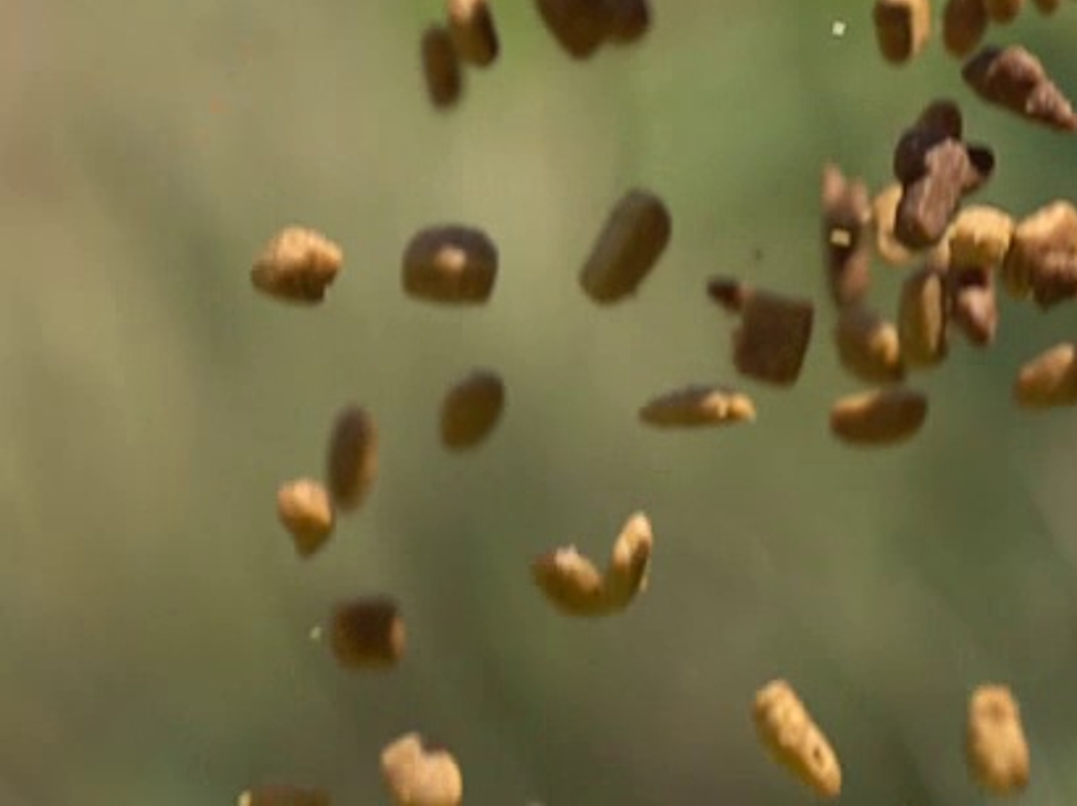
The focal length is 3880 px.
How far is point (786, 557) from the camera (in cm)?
58.2
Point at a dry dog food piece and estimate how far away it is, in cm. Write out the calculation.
Location: (844, 237)
Endpoints: (834, 164), (849, 303)
Apparent size = √((849 - 834)² + (303 - 164)²) = 140 px
True size ≈ 1.7 cm
Depth = focal length · true size / apparent size = 3880 · 1.7 / 140 = 47.1 cm
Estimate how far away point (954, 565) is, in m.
0.58
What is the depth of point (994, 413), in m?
0.58
